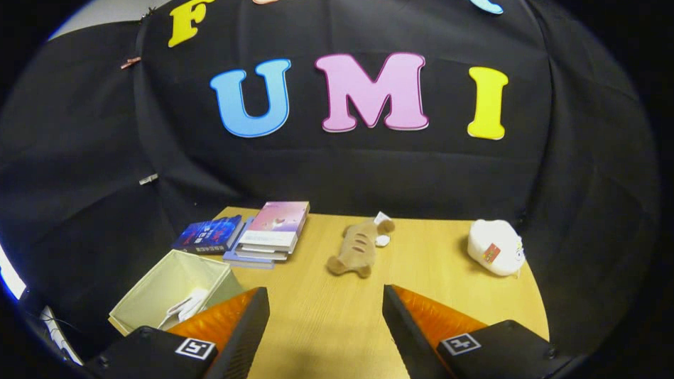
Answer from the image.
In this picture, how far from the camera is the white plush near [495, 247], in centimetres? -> 45.1 cm.
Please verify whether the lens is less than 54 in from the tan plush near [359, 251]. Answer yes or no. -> Yes.
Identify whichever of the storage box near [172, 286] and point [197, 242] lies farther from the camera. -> Point [197, 242].
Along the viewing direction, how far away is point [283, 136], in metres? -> 0.812 m.
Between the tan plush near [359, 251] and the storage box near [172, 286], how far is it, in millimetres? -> 497 mm.
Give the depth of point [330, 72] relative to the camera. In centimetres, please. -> 67.2 cm.
